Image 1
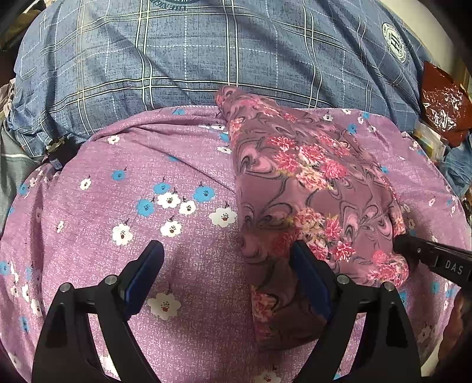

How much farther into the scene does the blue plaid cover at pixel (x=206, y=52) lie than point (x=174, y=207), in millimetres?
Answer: Approx. 50 mm
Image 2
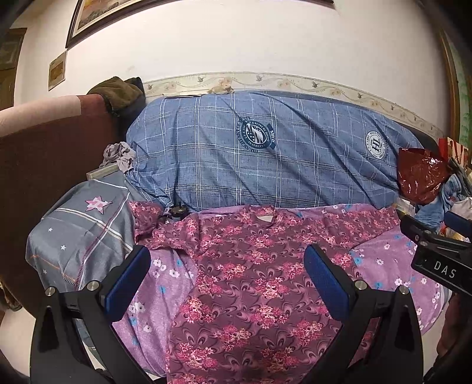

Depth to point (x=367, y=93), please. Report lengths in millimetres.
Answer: Approx. 677 mm
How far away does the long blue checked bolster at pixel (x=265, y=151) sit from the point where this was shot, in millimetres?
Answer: Approx. 604 mm
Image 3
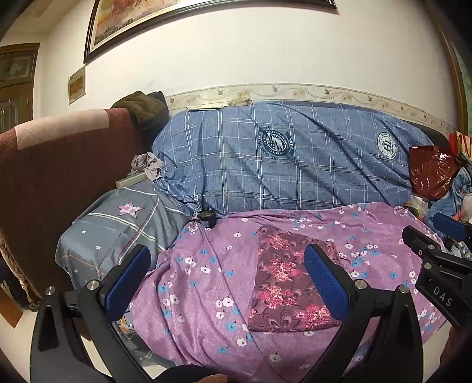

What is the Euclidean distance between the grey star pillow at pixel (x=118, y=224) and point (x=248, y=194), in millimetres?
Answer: Approx. 461 mm
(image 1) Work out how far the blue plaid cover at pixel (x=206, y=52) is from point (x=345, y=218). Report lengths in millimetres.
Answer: Approx. 288 mm
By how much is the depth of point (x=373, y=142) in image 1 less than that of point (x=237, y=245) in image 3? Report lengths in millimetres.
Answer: 265 mm
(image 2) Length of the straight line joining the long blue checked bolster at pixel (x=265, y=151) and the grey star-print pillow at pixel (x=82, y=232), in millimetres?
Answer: Approx. 612 mm
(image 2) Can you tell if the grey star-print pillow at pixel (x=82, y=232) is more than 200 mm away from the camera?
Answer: Yep
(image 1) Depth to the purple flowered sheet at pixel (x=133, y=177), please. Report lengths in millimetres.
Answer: Approx. 197 mm
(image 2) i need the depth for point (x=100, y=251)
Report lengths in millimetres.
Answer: Approx. 347 mm
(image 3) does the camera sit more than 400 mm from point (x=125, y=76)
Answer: Yep
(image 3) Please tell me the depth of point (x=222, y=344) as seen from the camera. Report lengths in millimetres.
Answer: Approx. 253 mm
